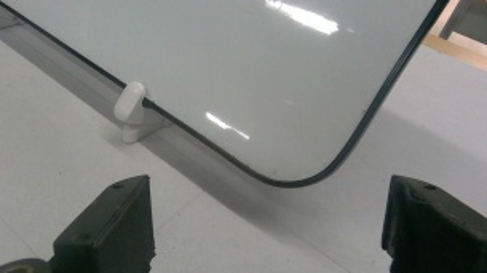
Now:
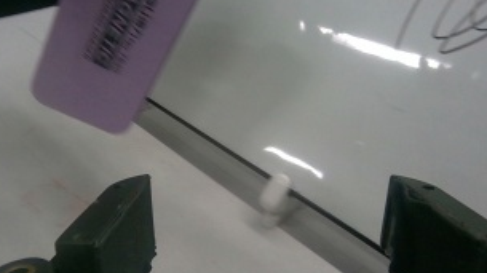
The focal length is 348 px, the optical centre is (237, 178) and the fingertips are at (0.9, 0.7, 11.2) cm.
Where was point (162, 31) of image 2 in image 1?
out of view
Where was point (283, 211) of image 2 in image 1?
[140, 123]
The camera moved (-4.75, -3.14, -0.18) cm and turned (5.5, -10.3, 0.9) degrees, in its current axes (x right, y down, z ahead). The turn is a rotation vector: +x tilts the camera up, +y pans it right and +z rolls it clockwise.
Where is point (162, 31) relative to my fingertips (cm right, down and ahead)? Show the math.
Same point in image 1: out of view, so can't triangulate
Estimated depth ≈ 14.9 cm
Right of the camera = (x − centre x) × depth ÷ focal length = (162 − 237) × 14.9 ÷ 348 = -3.2 cm
Down from the camera = (y − centre y) × depth ÷ focal length = (31 − 178) × 14.9 ÷ 348 = -6.3 cm
From the fingertips = (right, down, depth) − fingertips = (-3.2, -6.3, 14.9) − (0.9, 0.7, 11.2) = (-4.1, -7.0, 3.7) cm
If I closed now, would that point be between the fingertips? no
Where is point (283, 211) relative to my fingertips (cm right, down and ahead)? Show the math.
Same point in image 1: (140, 123)
Lens distortion: small
Without the rotation = (140, 123) rotated by (-5.5, 10.3, -0.9) degrees = (205, 159)
Disparity in x = 205 − 283 = -78 px
Pixels from centre = 205 − 237 = -32 px
Depth = (focal length × move right − pixels from centre × move ahead) ÷ disparity = (348 × (-4.75) − (-32) × (-0.18)) ÷ (-78) = (-1653 − 5.76) ÷ (-78) = -1658.76 ÷ (-78) = 21.3 cm
Right of the camera = (x − centre x) × depth ÷ focal length = (283 − 237) × 21.3 ÷ 348 = 2.8 cm
Down from the camera = (y − centre y) × depth ÷ focal length = (211 − 178) × 21.3 ÷ 348 = 2.0 cm
From the fingertips = (right, down, depth) − fingertips = (2.8, 2.0, 21.3) − (0.9, 0.7, 11.2) = (1.9, 1.3, 10.1) cm
If I closed now, would that point be between the fingertips? no
